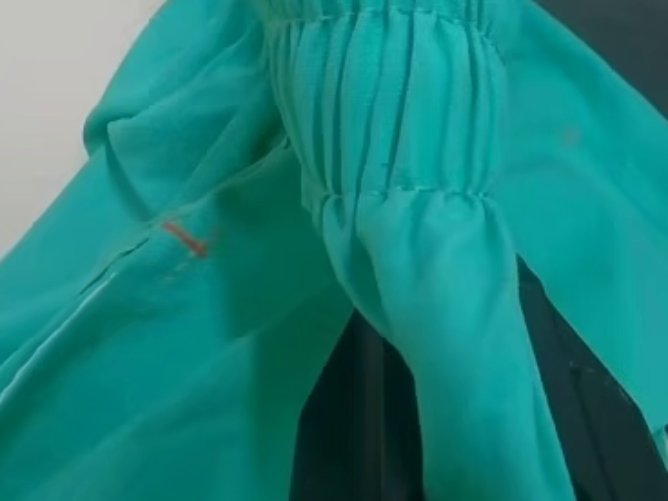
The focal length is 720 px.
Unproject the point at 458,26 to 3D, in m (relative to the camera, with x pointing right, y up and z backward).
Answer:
(0.013, 0.023, -0.072)

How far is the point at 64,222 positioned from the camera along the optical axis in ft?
0.69

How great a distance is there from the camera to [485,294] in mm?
64

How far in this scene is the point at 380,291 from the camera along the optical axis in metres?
0.07

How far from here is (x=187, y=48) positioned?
0.816 feet

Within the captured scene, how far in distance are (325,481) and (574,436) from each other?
0.02 m

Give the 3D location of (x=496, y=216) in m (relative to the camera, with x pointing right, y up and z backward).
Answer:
(0.016, 0.003, -0.069)

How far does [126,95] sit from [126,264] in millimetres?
110

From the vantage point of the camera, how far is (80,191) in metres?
0.21

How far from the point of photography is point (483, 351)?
0.203 feet

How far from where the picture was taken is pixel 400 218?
0.220 feet

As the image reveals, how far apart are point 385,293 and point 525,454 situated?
18 millimetres

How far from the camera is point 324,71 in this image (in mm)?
74

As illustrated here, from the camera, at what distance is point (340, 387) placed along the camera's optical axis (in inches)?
2.68

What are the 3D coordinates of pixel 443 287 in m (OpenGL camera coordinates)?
(0.010, -0.003, -0.063)
